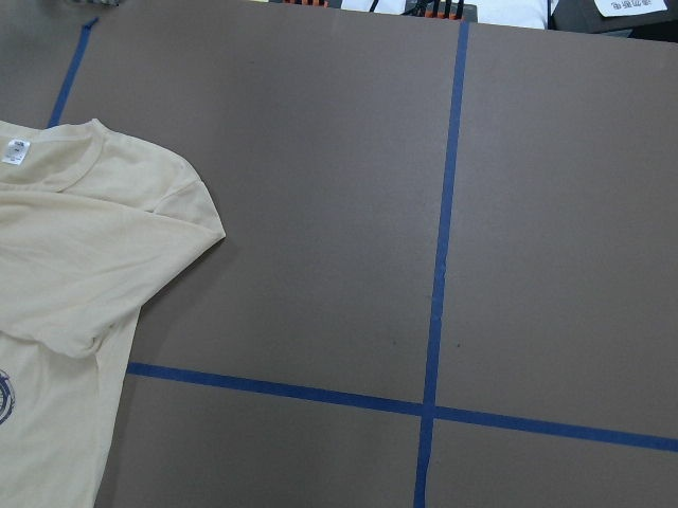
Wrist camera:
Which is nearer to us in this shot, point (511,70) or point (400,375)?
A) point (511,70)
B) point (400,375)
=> B) point (400,375)
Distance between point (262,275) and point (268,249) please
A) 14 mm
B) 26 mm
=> B) 26 mm
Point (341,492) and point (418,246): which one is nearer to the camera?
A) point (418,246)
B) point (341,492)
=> B) point (341,492)
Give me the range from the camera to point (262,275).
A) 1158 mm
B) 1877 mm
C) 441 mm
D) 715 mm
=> C) 441 mm
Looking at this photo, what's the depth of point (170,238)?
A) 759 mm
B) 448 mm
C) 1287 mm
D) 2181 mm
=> B) 448 mm
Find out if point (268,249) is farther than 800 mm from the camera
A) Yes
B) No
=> B) No
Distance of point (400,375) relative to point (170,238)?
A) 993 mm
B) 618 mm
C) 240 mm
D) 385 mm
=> C) 240 mm
